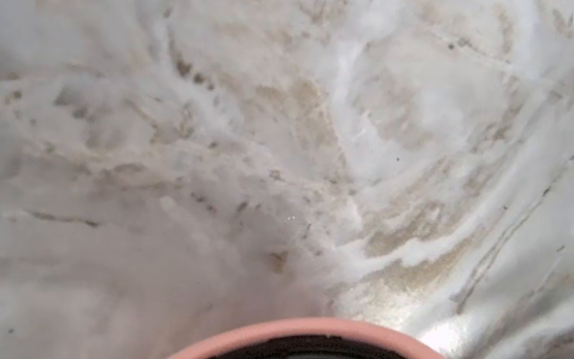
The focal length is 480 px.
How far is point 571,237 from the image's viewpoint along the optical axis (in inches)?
5.45

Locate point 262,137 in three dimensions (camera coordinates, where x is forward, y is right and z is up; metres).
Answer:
(0.112, -0.005, 0.008)

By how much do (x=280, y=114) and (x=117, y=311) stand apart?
0.182ft

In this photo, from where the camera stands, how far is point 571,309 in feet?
0.47

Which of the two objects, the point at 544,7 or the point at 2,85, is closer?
the point at 2,85

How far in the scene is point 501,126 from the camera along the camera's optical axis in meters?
0.13

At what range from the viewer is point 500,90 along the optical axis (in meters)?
0.13

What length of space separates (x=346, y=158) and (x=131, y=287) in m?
0.06

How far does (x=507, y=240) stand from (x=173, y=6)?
0.10 meters

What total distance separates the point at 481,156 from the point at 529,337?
0.06m

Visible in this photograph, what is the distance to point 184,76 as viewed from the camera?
0.349 feet

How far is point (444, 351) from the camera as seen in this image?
0.434ft

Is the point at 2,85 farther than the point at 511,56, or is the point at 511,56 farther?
the point at 511,56

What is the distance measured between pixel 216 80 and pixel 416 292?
73 mm

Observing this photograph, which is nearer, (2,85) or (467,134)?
(2,85)

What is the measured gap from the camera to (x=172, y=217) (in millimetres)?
109

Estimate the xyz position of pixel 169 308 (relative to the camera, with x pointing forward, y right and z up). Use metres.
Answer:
(0.111, -0.027, -0.029)

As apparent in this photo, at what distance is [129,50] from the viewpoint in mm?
103

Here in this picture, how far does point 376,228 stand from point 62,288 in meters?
0.07

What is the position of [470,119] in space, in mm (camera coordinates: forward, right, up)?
(125, 47, 14)

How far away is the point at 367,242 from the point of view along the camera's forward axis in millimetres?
122
